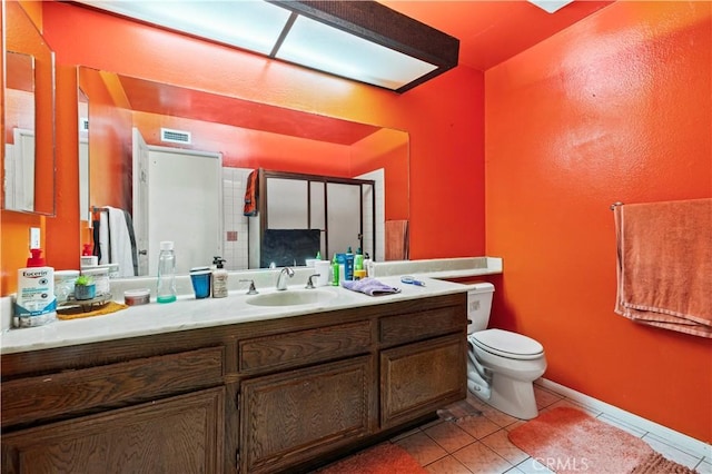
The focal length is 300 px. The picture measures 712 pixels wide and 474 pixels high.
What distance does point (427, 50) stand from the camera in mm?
1628

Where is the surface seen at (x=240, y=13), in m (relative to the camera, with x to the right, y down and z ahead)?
(-0.53, -1.03, 1.38)

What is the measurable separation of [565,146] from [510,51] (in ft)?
2.71

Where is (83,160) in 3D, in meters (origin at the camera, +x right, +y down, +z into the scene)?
(-1.20, -0.34, 1.33)

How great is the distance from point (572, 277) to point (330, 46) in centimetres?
203

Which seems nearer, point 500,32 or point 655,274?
point 655,274

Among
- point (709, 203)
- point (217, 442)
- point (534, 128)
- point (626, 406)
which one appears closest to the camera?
point (217, 442)

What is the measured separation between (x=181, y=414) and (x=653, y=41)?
2.79m

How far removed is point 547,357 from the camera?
2.09m

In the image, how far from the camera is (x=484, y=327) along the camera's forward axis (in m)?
2.17

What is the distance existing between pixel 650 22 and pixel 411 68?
49.8 inches

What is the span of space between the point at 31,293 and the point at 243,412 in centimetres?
82

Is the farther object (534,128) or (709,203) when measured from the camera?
(534,128)

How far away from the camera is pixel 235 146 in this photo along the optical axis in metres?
1.71

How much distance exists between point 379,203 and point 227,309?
50.4 inches

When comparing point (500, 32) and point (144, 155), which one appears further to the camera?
point (500, 32)

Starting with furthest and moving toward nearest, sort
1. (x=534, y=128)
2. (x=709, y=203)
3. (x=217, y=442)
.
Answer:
(x=534, y=128) → (x=709, y=203) → (x=217, y=442)

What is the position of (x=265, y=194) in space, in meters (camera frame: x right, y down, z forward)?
(-0.54, -0.25, 1.78)

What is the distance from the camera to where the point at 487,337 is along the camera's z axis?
1932mm

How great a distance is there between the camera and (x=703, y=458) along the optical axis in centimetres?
142

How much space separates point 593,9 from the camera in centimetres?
178

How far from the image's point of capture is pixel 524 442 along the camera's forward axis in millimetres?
1545

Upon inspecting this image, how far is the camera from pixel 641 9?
163cm
